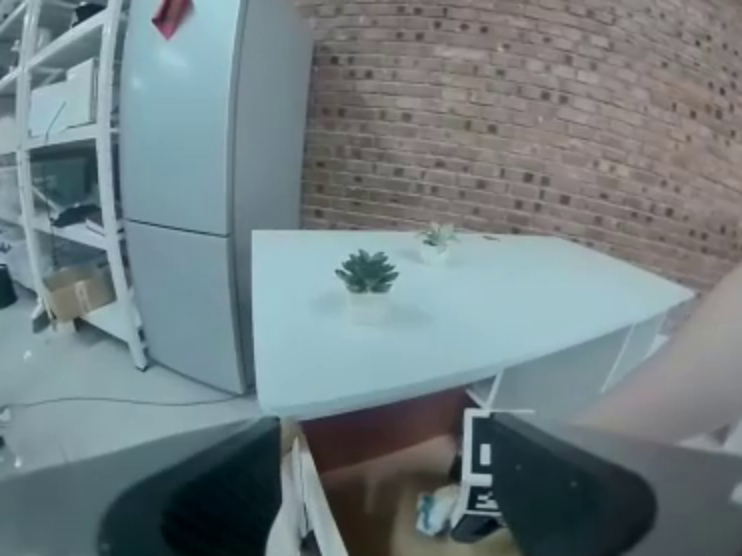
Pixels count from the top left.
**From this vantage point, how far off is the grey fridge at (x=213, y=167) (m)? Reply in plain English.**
The grey fridge at (x=213, y=167) sits about 0.779 m away.

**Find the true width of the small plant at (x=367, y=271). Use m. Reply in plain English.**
About 0.062 m.

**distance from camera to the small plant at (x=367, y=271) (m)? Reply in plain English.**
Close to 0.347 m.

